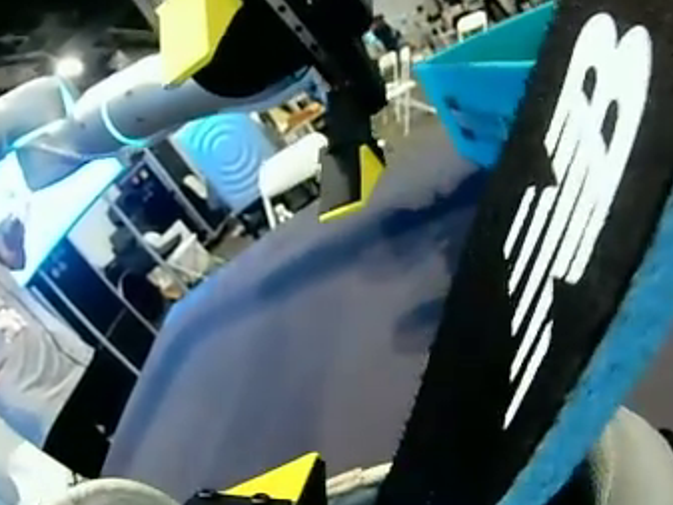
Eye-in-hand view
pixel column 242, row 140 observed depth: 3.12 m.
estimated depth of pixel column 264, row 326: 0.50 m.
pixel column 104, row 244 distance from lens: 3.60 m.
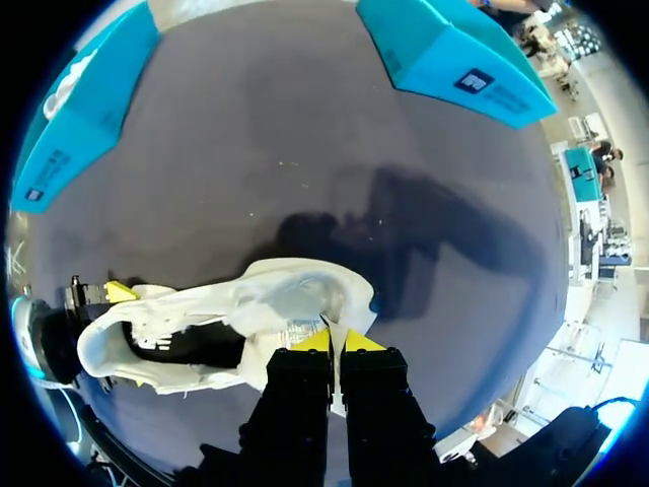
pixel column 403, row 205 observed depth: 0.24 m.
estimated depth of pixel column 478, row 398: 0.29 m.
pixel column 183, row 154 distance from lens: 0.18 m.
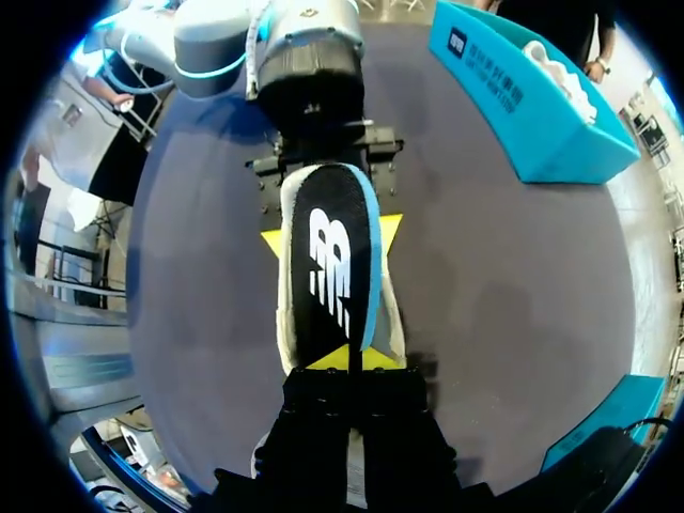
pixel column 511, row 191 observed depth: 0.23 m.
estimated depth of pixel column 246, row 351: 0.21 m.
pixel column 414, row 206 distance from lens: 0.23 m.
